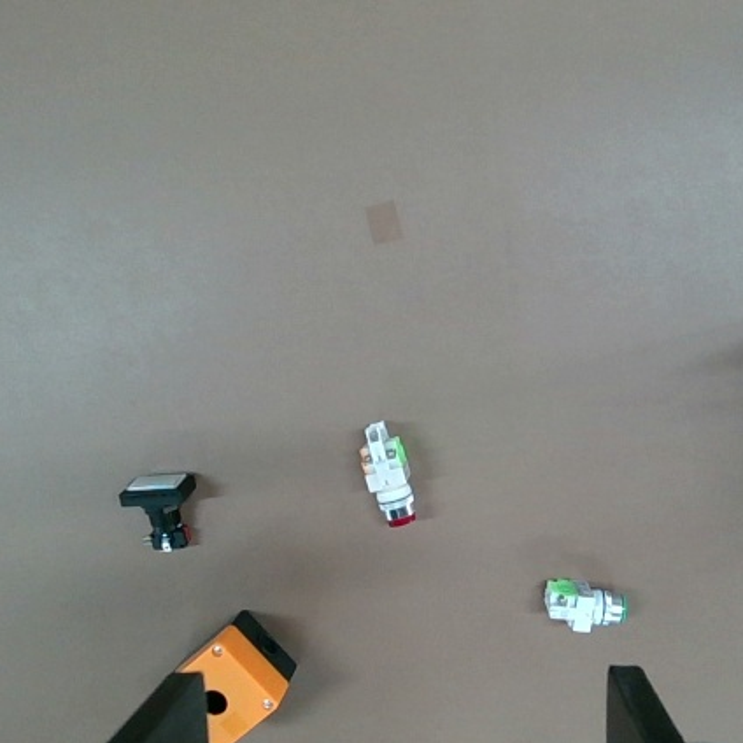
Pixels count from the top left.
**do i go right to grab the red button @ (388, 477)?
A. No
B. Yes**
A

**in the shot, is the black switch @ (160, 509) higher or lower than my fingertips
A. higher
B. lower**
A

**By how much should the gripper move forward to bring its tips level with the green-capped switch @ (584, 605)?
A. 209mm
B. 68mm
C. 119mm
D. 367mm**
D

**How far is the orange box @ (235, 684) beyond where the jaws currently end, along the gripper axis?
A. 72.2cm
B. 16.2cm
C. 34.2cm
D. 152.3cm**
C

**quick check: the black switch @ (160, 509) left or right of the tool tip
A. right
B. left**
B

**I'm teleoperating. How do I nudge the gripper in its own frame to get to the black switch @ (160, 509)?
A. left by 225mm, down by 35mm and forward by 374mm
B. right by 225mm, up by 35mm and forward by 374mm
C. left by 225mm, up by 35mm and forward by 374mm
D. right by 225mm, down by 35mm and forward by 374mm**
A

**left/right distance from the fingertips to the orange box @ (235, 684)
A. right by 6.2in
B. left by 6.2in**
B

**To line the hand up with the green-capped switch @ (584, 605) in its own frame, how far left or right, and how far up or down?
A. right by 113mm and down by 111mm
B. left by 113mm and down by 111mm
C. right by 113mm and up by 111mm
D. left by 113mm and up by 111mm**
A

